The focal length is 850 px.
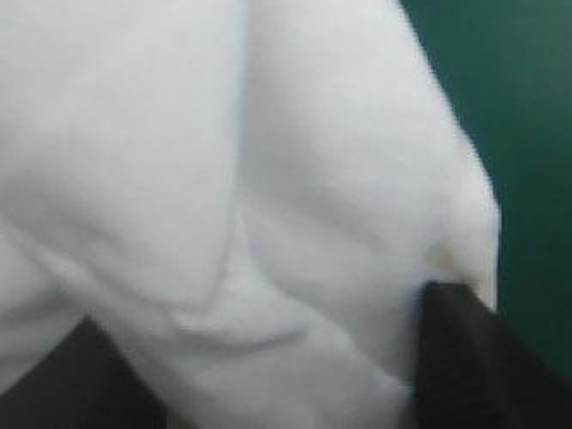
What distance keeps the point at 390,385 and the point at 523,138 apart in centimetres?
3.8

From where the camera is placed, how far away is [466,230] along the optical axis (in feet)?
0.36

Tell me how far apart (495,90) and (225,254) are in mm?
41

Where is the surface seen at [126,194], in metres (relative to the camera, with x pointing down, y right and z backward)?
(-0.002, -0.017, -0.093)

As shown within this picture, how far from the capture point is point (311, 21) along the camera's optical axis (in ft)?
0.32

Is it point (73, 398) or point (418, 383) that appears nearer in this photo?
point (73, 398)

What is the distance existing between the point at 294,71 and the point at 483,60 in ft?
0.09

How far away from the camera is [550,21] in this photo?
4.13 inches

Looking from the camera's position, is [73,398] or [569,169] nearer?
[73,398]

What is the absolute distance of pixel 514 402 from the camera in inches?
3.49

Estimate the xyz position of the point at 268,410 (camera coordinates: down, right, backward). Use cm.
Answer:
(2.5, -0.2, -11.3)

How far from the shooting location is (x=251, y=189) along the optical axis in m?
0.10

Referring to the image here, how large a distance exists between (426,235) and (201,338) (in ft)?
0.10

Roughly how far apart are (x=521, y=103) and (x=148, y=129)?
1.94 inches

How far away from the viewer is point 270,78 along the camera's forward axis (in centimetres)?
9.8

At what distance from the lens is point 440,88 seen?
110mm

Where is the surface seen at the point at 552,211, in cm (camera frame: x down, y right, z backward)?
(0.0, 3.6, -11.5)

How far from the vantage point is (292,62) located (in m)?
0.10

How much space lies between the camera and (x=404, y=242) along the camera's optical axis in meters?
0.11

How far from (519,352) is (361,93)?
34mm
